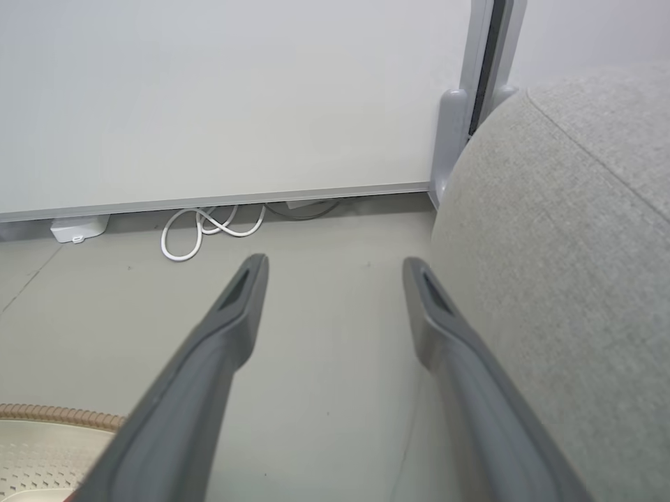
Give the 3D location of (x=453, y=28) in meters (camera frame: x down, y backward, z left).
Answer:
(-0.301, -0.451, -0.161)

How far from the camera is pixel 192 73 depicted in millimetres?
480

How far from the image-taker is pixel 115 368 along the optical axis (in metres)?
0.47

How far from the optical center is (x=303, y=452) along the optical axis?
37.6 cm

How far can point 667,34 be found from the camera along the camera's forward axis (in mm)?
452

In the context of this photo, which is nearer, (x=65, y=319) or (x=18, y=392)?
(x=18, y=392)

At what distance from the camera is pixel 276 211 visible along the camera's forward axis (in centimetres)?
70.4

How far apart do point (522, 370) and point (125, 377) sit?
0.49 m

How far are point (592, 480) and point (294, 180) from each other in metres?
0.55

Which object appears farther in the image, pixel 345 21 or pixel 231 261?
pixel 231 261

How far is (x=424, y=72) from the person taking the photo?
0.49m

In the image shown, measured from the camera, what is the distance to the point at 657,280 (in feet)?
0.37

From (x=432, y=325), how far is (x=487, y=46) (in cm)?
54.3

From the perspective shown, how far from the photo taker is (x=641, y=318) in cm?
11.2

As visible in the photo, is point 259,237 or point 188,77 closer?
point 188,77

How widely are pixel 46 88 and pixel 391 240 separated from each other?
0.59m

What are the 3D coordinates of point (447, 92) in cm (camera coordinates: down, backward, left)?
(-23.9, -50.7, -16.9)
